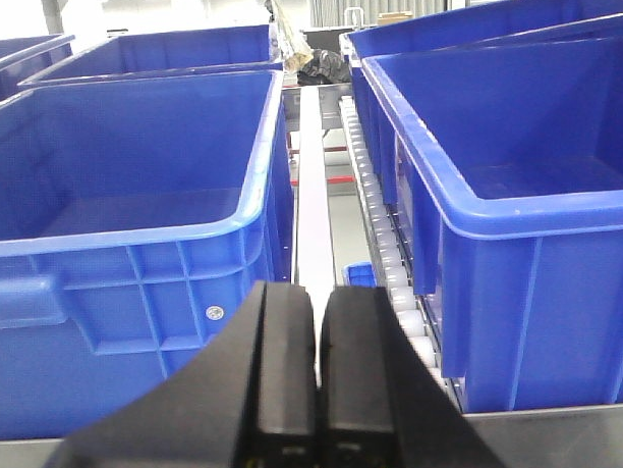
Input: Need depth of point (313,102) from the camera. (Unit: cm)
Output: 107.2
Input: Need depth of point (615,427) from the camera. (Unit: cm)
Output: 33.7
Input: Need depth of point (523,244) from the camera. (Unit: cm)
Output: 27.0
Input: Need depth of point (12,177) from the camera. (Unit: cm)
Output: 55.9
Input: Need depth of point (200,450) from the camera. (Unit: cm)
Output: 6.7
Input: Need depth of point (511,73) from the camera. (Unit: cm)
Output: 65.0
